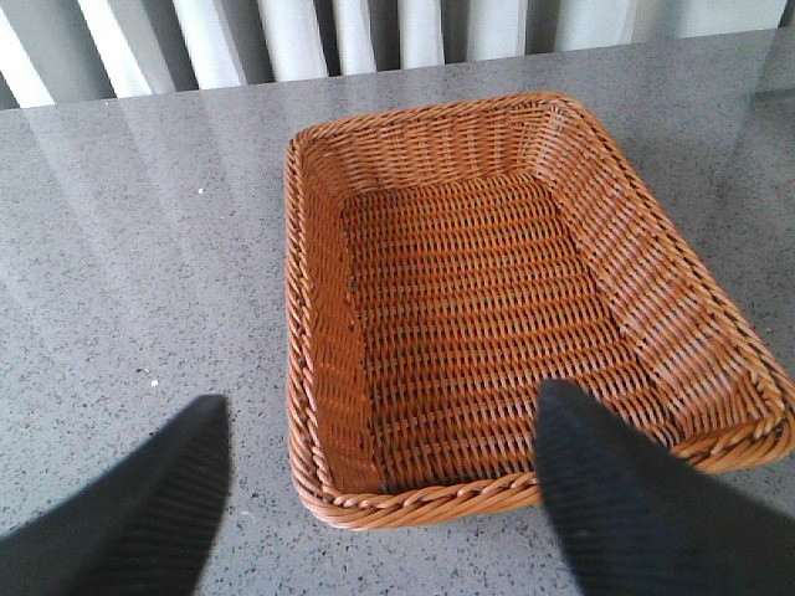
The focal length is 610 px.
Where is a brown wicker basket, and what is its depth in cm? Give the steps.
Pixel: (329, 323)
Edge pixels: (290, 333), (710, 276)
Apparent span = sqrt((710 - 290)^2 + (333 - 276)^2) = 424 px
True span: about 23.8 cm
Distance = focal length * true span / apparent span = 610 * 23.8 / 424 = 34.2 cm
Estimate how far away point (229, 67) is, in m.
0.683
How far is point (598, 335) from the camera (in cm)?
38.7
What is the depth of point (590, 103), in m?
0.617
